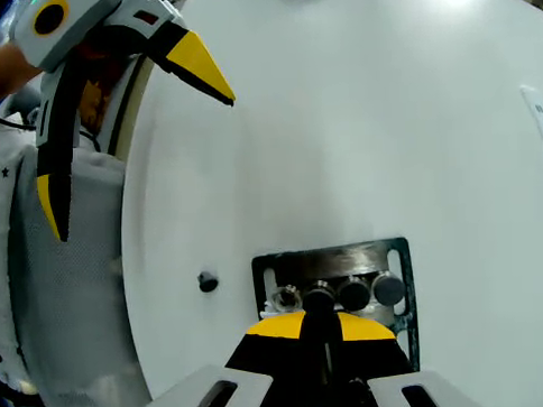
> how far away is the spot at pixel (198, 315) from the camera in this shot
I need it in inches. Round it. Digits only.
8
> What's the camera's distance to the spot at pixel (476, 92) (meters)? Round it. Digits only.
0.19
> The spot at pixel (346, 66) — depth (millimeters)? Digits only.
234
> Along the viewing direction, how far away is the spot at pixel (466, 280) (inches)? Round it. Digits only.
6
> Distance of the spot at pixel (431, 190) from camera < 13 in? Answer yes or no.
Yes
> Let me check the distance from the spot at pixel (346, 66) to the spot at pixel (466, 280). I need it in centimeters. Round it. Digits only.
26
